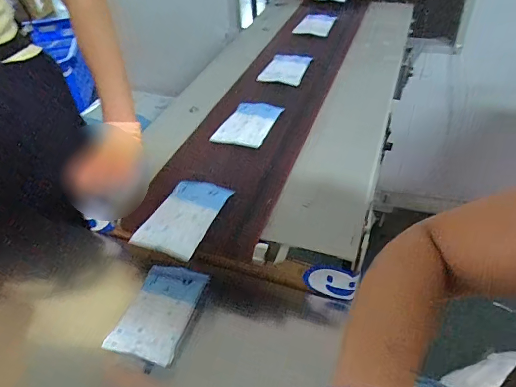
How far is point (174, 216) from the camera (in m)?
0.53
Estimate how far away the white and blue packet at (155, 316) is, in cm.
51.7
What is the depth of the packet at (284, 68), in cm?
87.6
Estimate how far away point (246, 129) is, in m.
0.70
